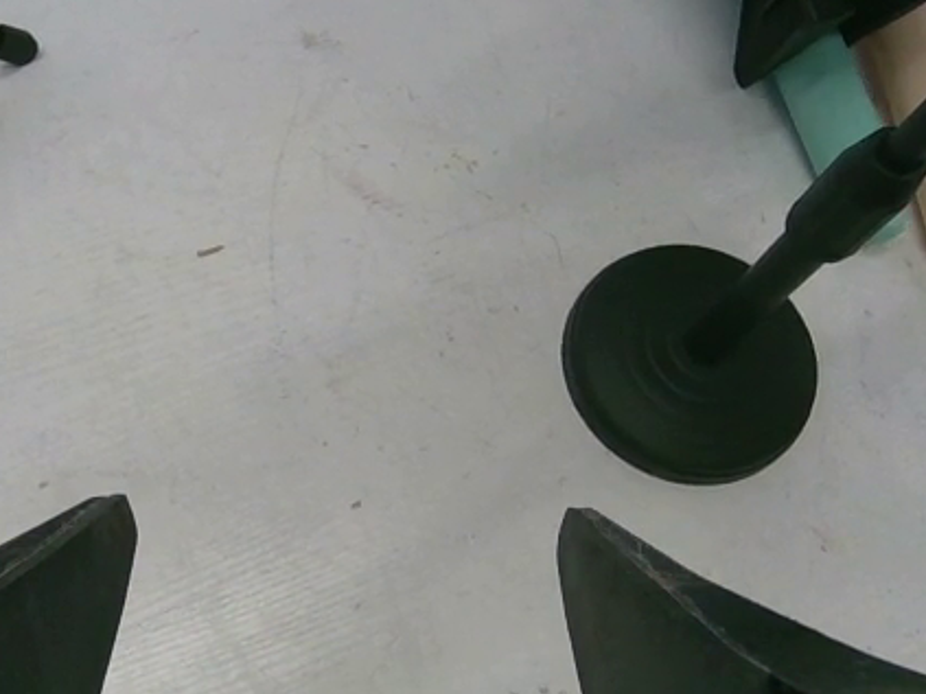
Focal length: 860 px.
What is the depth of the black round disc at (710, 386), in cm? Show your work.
Real size ≈ 10.7 cm
Edges: (593, 280), (782, 451)
Size in the image = √((782 − 593)² + (451 − 280)²) = 255 px
Depth = focal length × real size ÷ size in the image = 860 × 10.7 ÷ 255 = 36.1 cm
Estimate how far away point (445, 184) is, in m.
0.403
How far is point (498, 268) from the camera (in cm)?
39.0
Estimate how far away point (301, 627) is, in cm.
33.1
